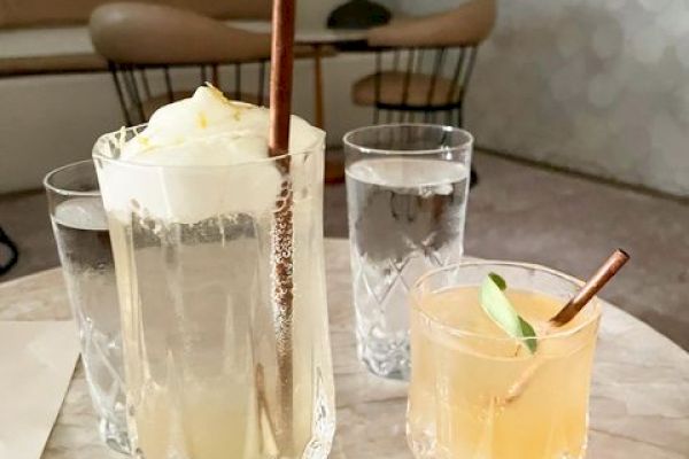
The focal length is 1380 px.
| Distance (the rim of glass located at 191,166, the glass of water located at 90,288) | 14 centimetres |
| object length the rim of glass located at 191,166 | 9 centimetres |
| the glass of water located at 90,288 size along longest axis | 14 centimetres |
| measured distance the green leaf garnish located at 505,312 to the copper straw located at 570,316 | 3 centimetres |
